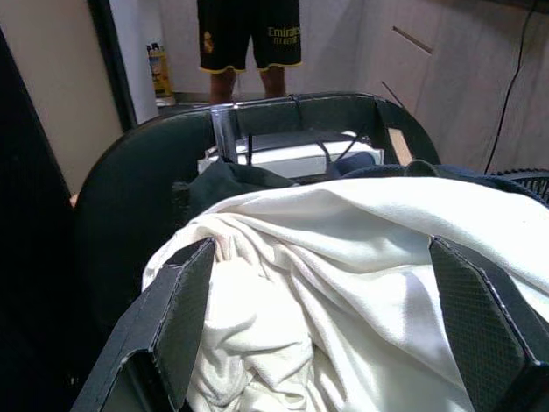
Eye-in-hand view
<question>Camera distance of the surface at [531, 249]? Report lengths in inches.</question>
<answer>roughly 4.2 inches</answer>
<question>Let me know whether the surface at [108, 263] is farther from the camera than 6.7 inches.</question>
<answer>yes</answer>
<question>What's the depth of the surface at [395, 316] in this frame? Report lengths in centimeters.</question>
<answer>roughly 11.2 centimeters</answer>
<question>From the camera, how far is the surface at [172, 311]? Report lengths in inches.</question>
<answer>roughly 3.0 inches</answer>
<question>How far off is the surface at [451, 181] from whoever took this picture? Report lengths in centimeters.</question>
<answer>roughly 12.8 centimeters</answer>
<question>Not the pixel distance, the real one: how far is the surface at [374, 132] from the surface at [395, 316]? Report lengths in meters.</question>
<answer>roughly 0.288 meters</answer>
